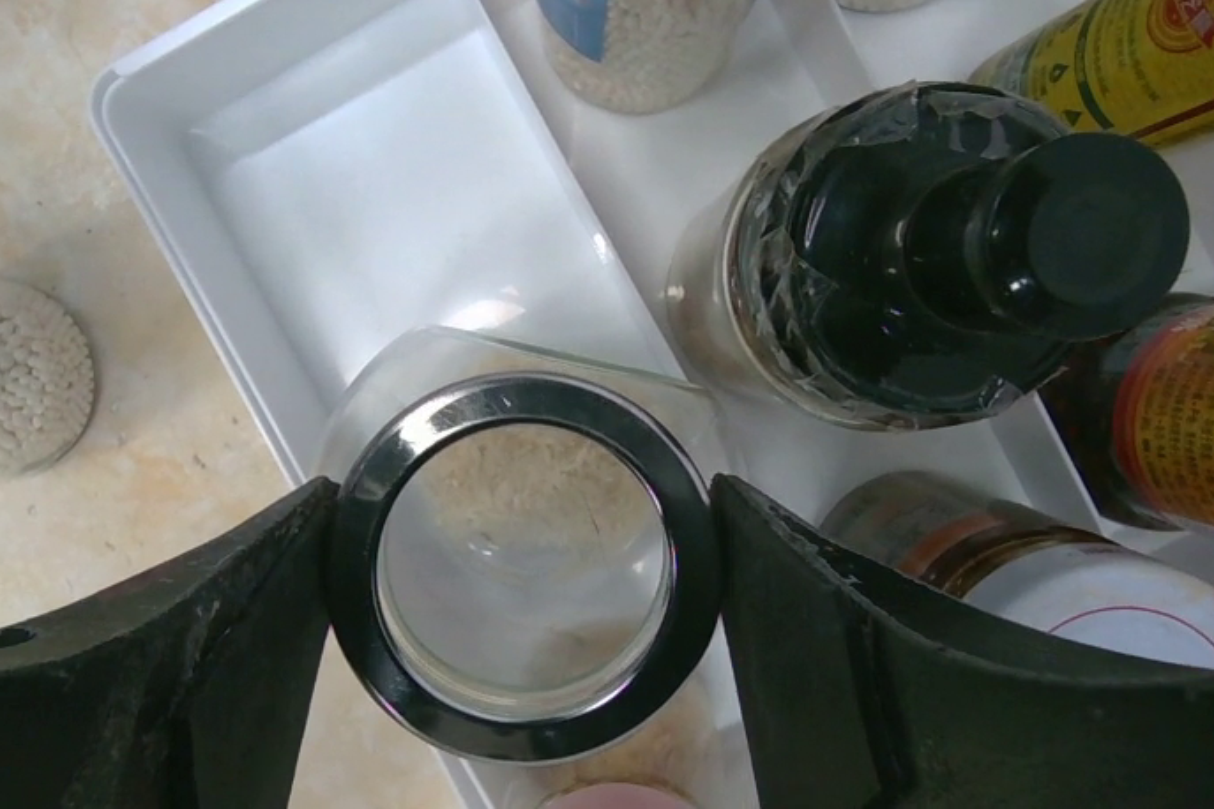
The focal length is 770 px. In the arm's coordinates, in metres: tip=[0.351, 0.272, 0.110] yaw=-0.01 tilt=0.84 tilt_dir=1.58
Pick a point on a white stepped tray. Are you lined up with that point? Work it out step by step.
White stepped tray: at (329, 173)
Where the gripper would land if lowered straight down: (539, 446)
Gap right in the image: about -0.065 m
Gap up in the image: about 0.084 m
Image right, in the arm's axes = (cos(yaw), sin(yaw)) = (cos(-0.01), sin(-0.01)) = (1.000, -0.010)
Image up, in the arm's axes = (-sin(yaw), cos(yaw)) = (0.010, 1.000)
Move = gap right * image right + gap up * image up = -0.065 * (1.000, -0.010) + 0.084 * (0.010, 1.000) = (-0.064, 0.085) m
Goal = tip + move = (0.351, 0.272) + (-0.064, 0.085) = (0.287, 0.357) m
Length of the move = sqrt((-0.064)^2 + 0.085^2) = 0.106 m
Lined up (within 0.02 m)? 0.106 >= 0.02, so no
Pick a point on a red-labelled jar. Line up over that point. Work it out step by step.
Red-labelled jar: at (1213, 421)
Where the gripper would land if lowered straight down: (539, 446)
Gap right in the image: about 0.145 m
Gap up in the image: about 0.013 m
Image right, in the arm's axes = (cos(yaw), sin(yaw)) = (cos(-0.01), sin(-0.01)) = (1.000, -0.010)
Image up, in the arm's axes = (-sin(yaw), cos(yaw)) = (0.010, 1.000)
Move = gap right * image right + gap up * image up = 0.145 * (1.000, -0.010) + 0.013 * (0.010, 1.000) = (0.145, 0.012) m
Goal = tip + move = (0.351, 0.272) + (0.145, 0.012) = (0.496, 0.284) m
Length of the move = sqrt(0.145^2 + 0.012^2) = 0.145 m
Already lined up (within 0.02 m)? 0.145 >= 0.02, so no
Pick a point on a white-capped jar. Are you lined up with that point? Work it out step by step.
White-capped jar: at (1107, 606)
Where the gripper would land if lowered straight down: (539, 446)
Gap right in the image: about 0.108 m
Gap up in the image: about -0.020 m
Image right, in the arm's axes = (cos(yaw), sin(yaw)) = (cos(-0.01), sin(-0.01)) = (1.000, -0.010)
Image up, in the arm's axes = (-sin(yaw), cos(yaw)) = (0.010, 1.000)
Move = gap right * image right + gap up * image up = 0.108 * (1.000, -0.010) + (-0.020) * (0.010, 1.000) = (0.108, -0.021) m
Goal = tip + move = (0.351, 0.272) + (0.108, -0.021) = (0.459, 0.251) m
Length of the move = sqrt(0.108^2 + (-0.021)^2) = 0.110 m
Lined up (within 0.02 m)? 0.110 >= 0.02, so no
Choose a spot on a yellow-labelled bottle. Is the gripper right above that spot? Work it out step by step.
Yellow-labelled bottle: at (1177, 50)
Where the gripper would land if lowered straight down: (539, 446)
Gap right in the image: about 0.123 m
Gap up in the image: about 0.084 m
Image right, in the arm's axes = (cos(yaw), sin(yaw)) = (cos(-0.01), sin(-0.01)) = (1.000, -0.010)
Image up, in the arm's axes = (-sin(yaw), cos(yaw)) = (0.010, 1.000)
Move = gap right * image right + gap up * image up = 0.123 * (1.000, -0.010) + 0.084 * (0.010, 1.000) = (0.124, 0.083) m
Goal = tip + move = (0.351, 0.272) + (0.124, 0.083) = (0.475, 0.355) m
Length of the move = sqrt(0.124^2 + 0.083^2) = 0.149 m
Lined up (within 0.02 m)? 0.149 >= 0.02, so no
